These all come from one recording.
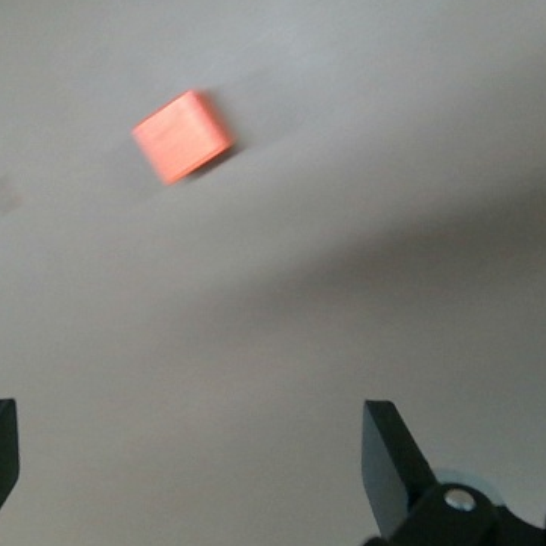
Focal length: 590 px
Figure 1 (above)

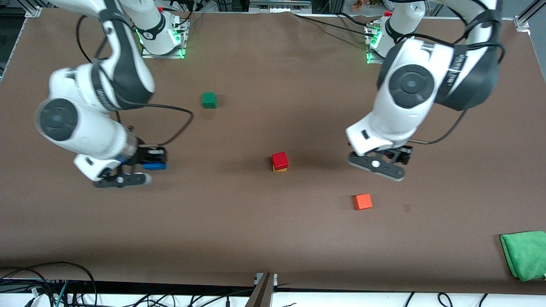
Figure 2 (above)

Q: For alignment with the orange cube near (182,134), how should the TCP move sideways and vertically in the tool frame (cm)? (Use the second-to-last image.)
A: Left 2.3 centimeters and up 8.0 centimeters
